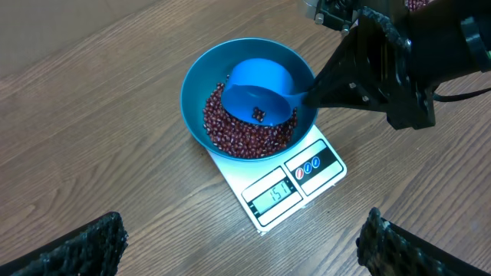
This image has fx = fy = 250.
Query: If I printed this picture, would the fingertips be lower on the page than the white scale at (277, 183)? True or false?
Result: True.
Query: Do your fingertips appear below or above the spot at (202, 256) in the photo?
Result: In the photo, the fingertips are above the spot at (202, 256).
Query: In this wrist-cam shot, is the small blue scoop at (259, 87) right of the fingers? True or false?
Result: True.
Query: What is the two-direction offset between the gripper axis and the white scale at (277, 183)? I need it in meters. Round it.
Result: Move 0.04 m right and 0.13 m down.
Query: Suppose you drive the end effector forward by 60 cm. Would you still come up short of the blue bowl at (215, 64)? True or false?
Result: False.
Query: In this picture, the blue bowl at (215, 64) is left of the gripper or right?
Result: The blue bowl at (215, 64)? left.
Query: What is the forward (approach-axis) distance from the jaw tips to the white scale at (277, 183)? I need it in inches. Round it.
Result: About 8 in, forward only.
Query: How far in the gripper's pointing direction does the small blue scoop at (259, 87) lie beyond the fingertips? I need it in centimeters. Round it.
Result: Estimated 19 cm.
